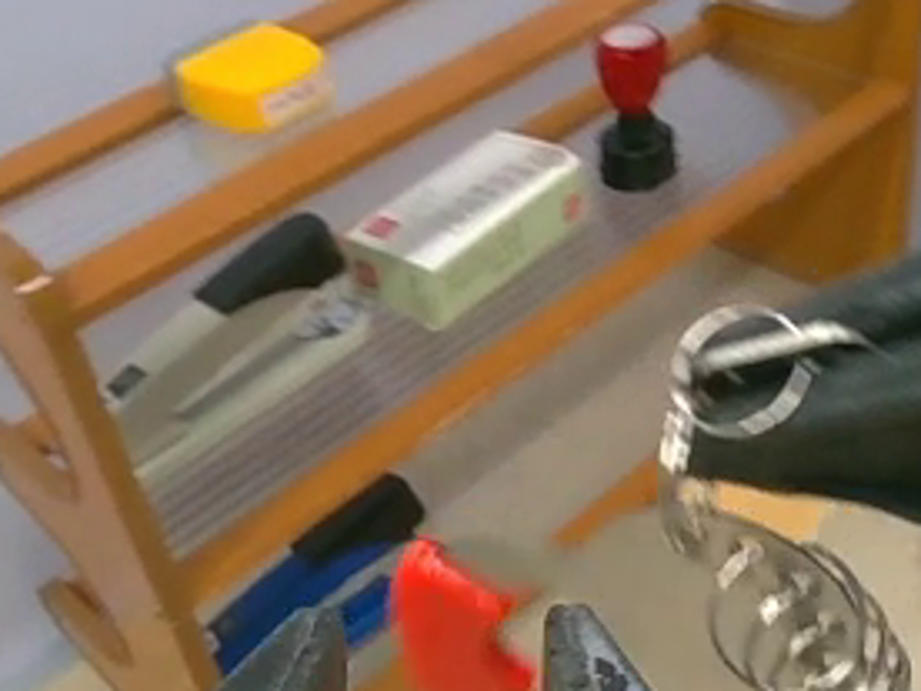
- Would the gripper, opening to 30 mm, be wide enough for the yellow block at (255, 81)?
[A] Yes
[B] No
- B
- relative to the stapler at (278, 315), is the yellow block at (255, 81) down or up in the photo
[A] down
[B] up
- B
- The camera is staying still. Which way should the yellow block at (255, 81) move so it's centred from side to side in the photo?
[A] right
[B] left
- A
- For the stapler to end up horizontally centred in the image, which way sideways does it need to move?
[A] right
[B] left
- A
